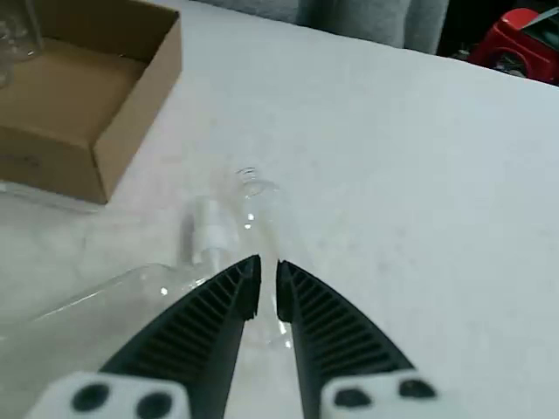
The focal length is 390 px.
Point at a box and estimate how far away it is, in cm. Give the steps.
Position in the image: (79, 87)
Endpoints: (13, 75), (157, 111)
Size in pixels = sqrt((157 - 13)^2 + (111 - 75)^2) = 148 px
Physical size ≈ 11.4 cm
Depth = focal length * physical size / size in pixels = 390 * 11.4 / 148 = 30.0 cm
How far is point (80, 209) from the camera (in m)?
0.244
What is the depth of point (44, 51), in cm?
31.6
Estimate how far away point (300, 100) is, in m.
0.348
